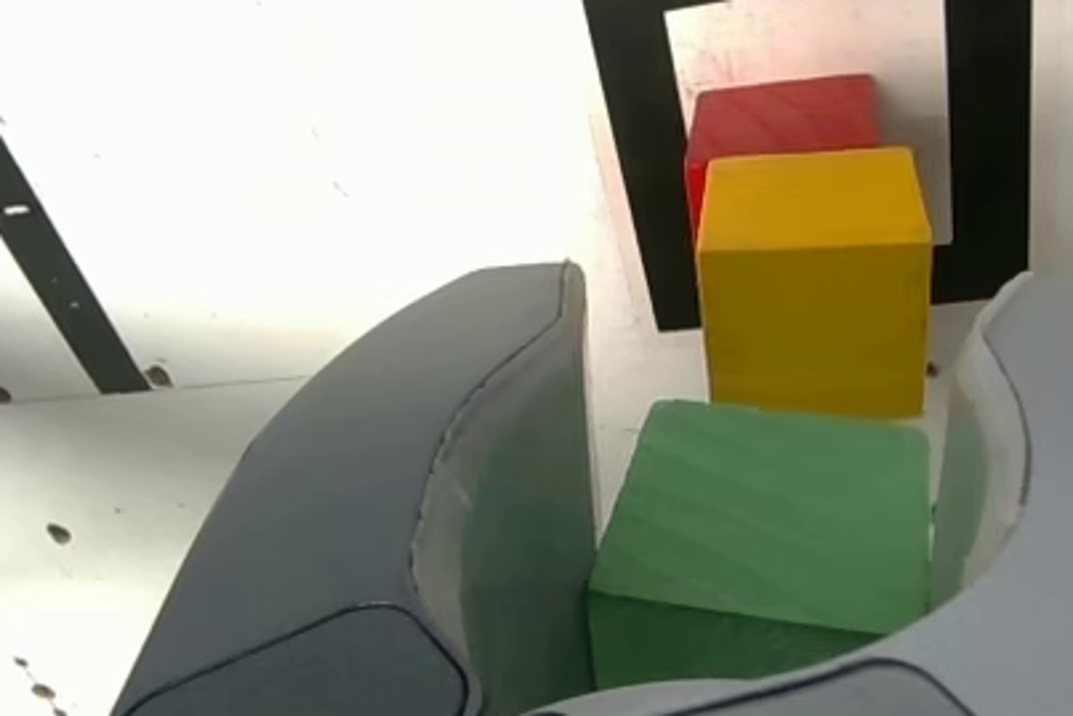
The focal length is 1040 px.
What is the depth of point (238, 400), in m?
0.336
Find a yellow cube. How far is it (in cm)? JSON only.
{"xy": [816, 240], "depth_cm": 18.1}
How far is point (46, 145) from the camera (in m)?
0.288
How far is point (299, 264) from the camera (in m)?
0.299
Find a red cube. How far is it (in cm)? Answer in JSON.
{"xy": [792, 115], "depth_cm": 22.9}
